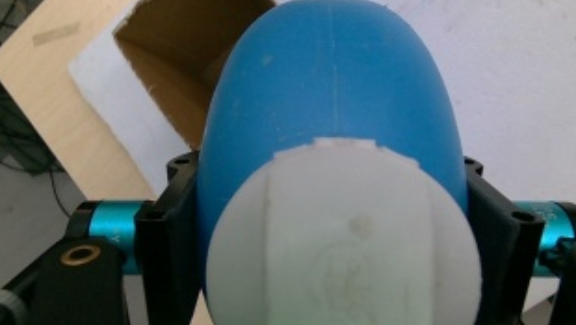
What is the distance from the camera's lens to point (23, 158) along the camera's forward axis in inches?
49.59

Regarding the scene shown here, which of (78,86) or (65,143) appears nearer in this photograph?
(78,86)

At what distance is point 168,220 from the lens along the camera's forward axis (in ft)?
0.25

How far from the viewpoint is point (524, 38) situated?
374 millimetres

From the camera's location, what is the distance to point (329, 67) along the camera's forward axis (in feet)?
0.27

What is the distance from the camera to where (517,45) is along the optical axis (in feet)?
1.23

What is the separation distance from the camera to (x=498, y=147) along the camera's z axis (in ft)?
1.26

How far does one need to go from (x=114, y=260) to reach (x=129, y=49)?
25.0cm

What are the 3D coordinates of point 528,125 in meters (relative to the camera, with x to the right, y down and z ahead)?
(0.225, -0.035, 0.377)

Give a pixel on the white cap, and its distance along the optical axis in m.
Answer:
[342,262], 0.055 m

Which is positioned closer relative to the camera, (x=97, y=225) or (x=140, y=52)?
(x=97, y=225)

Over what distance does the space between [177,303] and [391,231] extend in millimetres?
47

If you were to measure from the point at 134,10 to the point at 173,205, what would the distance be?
23.0 cm

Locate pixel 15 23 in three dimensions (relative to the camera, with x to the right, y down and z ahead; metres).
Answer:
(-0.850, -0.435, 1.251)

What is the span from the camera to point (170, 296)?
7.9cm

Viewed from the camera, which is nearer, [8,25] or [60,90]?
[60,90]

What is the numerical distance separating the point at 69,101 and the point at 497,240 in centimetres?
51.1

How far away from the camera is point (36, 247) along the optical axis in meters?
1.28
